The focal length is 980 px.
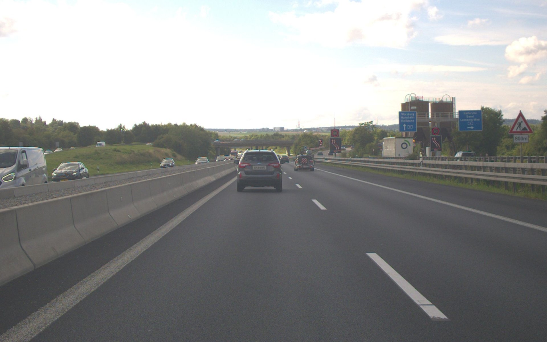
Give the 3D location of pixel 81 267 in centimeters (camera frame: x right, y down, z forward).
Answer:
(-256, 134, 1316)

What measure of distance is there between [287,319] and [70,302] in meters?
2.44

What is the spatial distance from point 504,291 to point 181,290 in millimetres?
3611

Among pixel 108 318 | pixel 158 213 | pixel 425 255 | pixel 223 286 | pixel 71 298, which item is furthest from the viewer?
pixel 158 213

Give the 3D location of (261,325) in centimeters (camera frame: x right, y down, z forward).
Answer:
(-10, 141, 881)

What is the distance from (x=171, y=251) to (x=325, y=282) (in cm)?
410

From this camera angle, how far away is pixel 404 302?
10.1 meters

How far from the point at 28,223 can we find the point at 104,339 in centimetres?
520

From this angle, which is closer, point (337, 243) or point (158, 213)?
point (337, 243)

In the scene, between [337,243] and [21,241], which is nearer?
[21,241]

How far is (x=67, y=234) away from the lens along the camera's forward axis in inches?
587

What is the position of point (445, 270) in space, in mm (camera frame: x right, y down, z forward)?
(2286, 1346, 12837)

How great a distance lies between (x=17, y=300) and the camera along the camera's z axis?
10.3 meters

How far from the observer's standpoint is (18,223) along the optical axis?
40.3ft

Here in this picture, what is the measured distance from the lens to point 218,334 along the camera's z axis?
8.28m

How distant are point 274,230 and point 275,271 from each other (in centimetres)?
659

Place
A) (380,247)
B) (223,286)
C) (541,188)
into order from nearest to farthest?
(223,286), (380,247), (541,188)

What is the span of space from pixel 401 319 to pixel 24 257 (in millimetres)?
5248

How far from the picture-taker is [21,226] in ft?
40.6

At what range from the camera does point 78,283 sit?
11187 mm

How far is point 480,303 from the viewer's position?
9986 millimetres

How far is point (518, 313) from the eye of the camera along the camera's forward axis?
947 centimetres

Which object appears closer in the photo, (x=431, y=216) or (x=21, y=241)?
(x=21, y=241)
